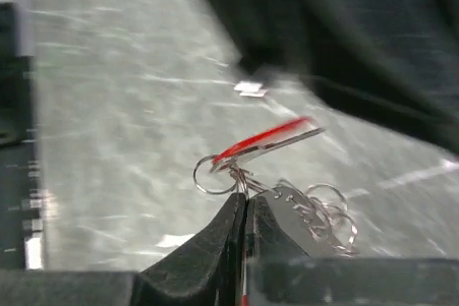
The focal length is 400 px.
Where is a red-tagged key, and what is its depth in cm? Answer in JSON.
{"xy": [296, 130], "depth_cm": 44.1}
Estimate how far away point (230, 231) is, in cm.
10.3
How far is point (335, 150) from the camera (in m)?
0.43
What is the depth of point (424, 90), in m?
0.10
